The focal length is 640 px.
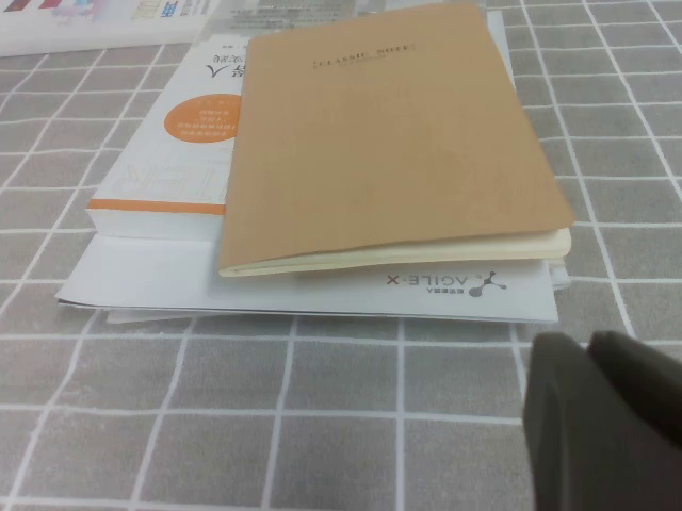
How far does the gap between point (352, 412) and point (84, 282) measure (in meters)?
0.142

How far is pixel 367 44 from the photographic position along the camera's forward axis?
0.396 meters

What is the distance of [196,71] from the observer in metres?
0.422

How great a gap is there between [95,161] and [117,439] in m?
0.219

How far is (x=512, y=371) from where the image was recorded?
0.271 m

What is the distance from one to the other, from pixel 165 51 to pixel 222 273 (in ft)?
1.075

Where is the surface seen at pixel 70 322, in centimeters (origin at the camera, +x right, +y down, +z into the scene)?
(-12.7, 2.9, 31.4)

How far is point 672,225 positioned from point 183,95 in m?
0.287

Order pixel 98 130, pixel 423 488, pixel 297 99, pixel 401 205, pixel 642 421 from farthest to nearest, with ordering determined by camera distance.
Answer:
pixel 98 130
pixel 297 99
pixel 401 205
pixel 423 488
pixel 642 421

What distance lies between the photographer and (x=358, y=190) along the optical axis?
0.296m

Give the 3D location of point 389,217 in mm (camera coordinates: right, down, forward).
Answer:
(25, -20, 280)

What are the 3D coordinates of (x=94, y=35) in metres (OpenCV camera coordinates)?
(-0.202, -0.194, 0.552)

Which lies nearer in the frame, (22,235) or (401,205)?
(401,205)

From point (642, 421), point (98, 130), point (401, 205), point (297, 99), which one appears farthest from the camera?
point (98, 130)

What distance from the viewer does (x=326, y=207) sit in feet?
0.956

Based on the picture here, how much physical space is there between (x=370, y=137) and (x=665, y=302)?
157 millimetres

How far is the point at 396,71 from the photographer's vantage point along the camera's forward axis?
0.366 metres

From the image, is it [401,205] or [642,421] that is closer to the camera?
[642,421]

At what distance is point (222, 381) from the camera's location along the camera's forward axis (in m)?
0.280

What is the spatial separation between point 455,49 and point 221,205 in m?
0.169

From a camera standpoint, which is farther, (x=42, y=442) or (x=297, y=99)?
(x=297, y=99)

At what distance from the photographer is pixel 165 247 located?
1.042 ft

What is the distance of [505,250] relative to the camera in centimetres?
27.3
